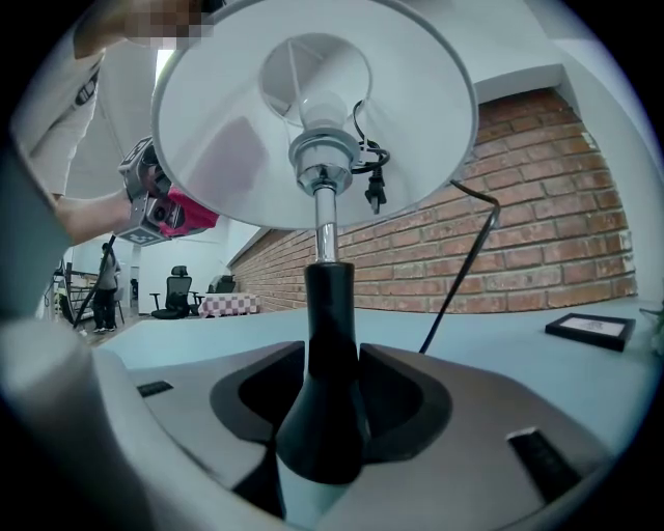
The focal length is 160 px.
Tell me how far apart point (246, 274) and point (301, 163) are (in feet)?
8.717

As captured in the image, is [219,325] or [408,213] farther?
[408,213]

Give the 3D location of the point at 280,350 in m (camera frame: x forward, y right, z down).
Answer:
(0.090, -0.033, 0.055)

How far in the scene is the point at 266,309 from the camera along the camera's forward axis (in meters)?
1.568

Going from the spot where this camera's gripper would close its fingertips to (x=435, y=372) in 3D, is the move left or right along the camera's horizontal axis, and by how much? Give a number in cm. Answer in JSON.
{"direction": "right", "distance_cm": 5.7}

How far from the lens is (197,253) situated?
3.520 meters

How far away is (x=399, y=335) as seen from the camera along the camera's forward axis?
30.9cm

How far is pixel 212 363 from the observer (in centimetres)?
6.1

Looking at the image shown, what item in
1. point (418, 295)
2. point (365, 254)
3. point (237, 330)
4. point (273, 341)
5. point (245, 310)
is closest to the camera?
point (273, 341)

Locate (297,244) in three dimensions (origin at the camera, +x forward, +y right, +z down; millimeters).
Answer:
(1119, -252, -145)

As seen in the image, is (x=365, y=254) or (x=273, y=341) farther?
(x=365, y=254)

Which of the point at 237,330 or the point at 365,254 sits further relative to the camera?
the point at 365,254

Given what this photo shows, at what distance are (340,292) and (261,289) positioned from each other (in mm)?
1822

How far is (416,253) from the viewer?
496 millimetres

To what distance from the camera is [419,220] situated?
1.612 feet

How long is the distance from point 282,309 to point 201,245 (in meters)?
4.113

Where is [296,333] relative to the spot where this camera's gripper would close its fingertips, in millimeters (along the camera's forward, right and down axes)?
(258, -81, 120)

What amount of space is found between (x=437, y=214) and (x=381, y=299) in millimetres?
370

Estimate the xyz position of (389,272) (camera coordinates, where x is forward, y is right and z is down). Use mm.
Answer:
(571, 220, 31)

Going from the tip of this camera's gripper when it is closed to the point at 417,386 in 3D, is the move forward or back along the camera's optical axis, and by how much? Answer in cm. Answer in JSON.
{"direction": "back", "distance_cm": 5.3}

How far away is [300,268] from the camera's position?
106.0 centimetres

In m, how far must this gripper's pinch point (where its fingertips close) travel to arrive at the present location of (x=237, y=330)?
0.398

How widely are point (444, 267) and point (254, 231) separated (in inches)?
66.50

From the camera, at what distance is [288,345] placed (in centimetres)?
9.7

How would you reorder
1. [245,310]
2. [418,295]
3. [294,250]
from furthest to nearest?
1. [245,310]
2. [294,250]
3. [418,295]

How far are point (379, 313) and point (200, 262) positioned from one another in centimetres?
481.4

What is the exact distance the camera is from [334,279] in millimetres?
93
